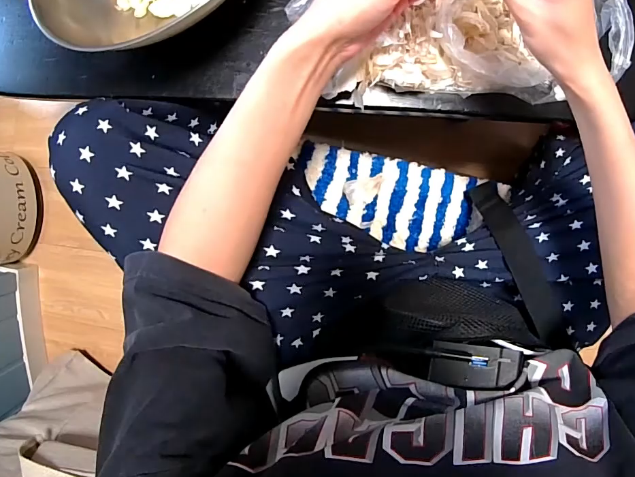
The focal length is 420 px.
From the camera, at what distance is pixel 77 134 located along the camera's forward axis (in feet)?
0.968

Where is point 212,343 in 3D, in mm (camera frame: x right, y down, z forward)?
(-77, 75, 288)

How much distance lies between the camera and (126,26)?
35.7 centimetres

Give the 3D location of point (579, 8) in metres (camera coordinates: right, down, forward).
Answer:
(0.154, -0.142, 0.190)

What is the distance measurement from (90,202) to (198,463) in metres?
0.212

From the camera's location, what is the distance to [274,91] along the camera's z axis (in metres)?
0.257

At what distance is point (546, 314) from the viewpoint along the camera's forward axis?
0.384m

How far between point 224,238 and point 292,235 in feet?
0.346

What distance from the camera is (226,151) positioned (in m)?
0.276

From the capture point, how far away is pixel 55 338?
848mm

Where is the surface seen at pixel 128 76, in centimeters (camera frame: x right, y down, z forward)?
(-19.6, -15.3, 36.6)

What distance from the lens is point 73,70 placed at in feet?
1.197

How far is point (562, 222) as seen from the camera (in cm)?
37.0

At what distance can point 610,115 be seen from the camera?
0.720 ft
